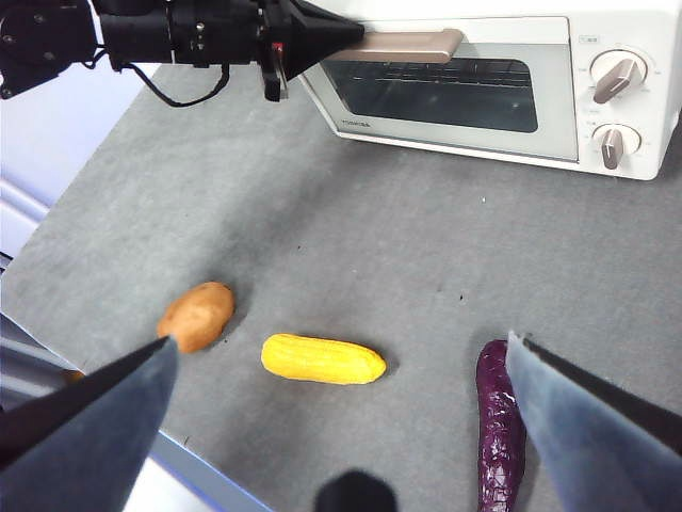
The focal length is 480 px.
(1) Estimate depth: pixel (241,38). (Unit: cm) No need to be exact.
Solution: 37cm
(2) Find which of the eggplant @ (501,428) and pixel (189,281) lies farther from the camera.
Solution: pixel (189,281)
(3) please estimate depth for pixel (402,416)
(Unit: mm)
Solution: 443mm
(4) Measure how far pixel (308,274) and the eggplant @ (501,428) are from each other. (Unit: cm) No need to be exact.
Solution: 28cm
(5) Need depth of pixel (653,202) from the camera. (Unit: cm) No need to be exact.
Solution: 44cm
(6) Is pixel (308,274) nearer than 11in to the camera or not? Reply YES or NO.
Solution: NO
